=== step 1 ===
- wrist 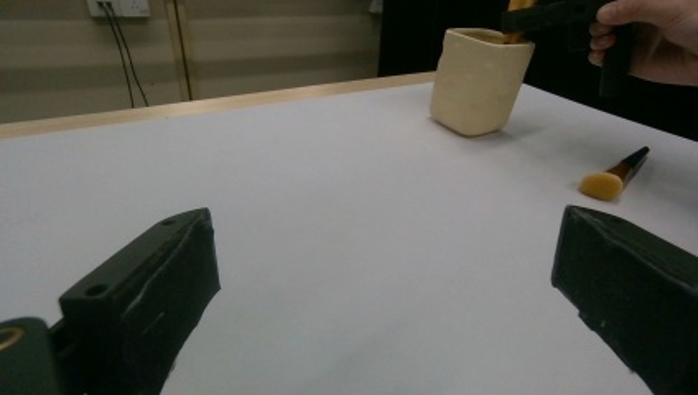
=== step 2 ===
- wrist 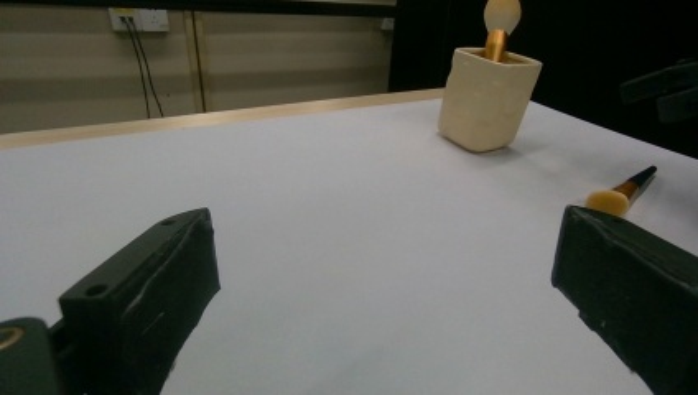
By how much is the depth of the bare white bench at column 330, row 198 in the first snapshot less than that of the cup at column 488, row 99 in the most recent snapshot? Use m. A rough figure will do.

0.10m

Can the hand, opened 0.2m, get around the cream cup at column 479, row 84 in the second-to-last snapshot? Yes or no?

yes

